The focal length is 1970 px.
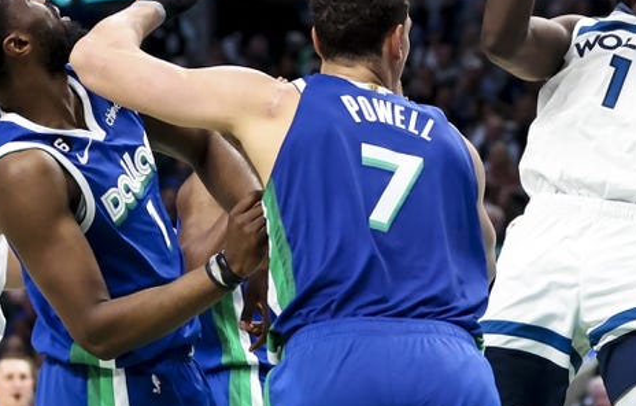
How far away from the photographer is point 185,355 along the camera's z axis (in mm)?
4738

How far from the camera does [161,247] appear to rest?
4695 mm

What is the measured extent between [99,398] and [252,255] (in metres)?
0.60

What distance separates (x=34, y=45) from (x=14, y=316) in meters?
14.4

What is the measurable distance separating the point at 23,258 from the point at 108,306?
223mm

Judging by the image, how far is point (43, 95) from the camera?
4.64 meters

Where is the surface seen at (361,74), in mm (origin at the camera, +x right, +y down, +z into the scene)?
(96, -285, 4386)

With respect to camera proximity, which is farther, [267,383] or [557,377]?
[557,377]

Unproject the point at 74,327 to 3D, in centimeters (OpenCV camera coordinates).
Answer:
(-53, 27, 441)

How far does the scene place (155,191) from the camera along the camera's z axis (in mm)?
4720

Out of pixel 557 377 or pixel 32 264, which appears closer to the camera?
pixel 32 264

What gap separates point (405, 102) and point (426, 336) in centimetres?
53

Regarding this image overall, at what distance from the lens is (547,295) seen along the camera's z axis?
5.43 meters

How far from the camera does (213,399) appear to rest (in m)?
5.42

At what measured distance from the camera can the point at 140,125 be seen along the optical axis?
4.80 meters

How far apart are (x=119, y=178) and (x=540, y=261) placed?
139cm

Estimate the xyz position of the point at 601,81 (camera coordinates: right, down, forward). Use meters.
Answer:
(0.80, -0.34, 5.56)

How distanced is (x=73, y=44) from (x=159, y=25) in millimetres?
208

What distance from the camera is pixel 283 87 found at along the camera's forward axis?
4303mm

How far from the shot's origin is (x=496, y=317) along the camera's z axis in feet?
18.0
